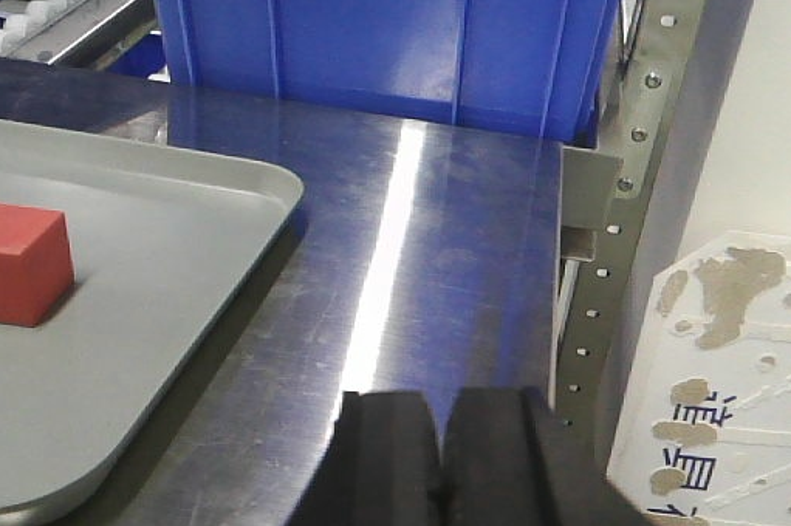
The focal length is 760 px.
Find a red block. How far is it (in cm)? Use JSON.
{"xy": [8, 252], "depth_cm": 29.9}
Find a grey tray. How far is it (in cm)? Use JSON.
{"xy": [169, 225], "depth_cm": 39.4}
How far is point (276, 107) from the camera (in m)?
0.546
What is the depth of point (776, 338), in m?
0.819
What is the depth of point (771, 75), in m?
0.712
